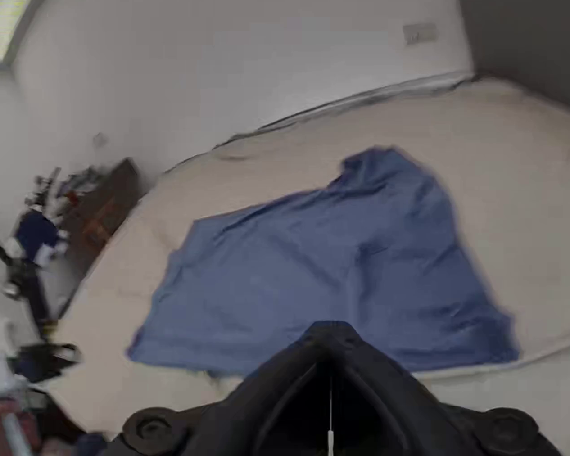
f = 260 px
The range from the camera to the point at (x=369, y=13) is 34 in.
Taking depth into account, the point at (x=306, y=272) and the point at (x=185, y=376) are 11 in apart.
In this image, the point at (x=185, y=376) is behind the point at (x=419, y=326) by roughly 4 in.
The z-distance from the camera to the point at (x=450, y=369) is 9 in.
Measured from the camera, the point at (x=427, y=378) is 9 in away.
